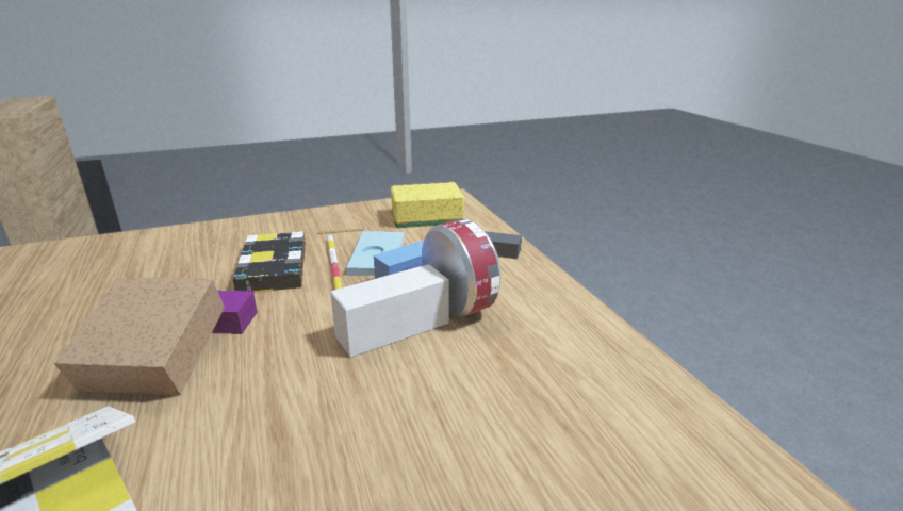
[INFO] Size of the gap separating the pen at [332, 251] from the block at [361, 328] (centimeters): 5
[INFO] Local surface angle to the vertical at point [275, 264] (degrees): 90
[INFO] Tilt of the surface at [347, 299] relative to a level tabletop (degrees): 1
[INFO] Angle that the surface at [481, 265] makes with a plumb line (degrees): 27
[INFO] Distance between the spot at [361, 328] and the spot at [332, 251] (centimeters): 19
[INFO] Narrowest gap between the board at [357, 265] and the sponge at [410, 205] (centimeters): 3
